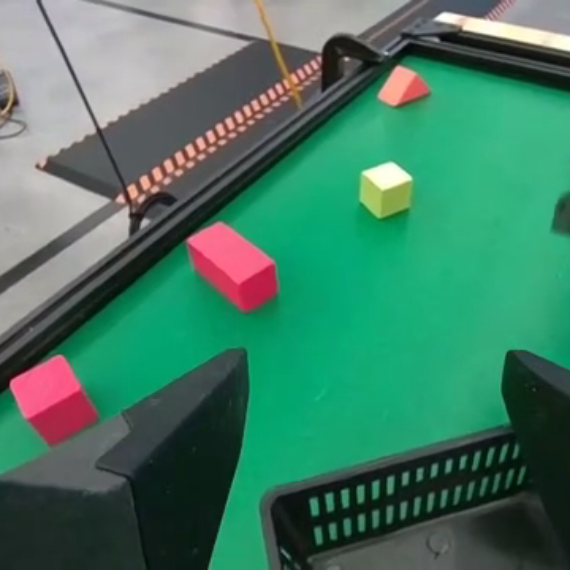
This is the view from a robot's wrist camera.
Operator: Seen from the wrist camera, is moving the pink block at (53, 402) toward the red block at (233, 263) a move to the right or to the left?
A) left B) right
Robot: B
Operator: If someone slid the pink block at (53, 402) over to the red block at (233, 263), would it travel up or down in the frame?
A) up B) down
Robot: A
Operator: From what you can see, is the red block at (233, 263) too wide to fit between fingers opened to 60 millimetres?
A) Yes B) No
Robot: B
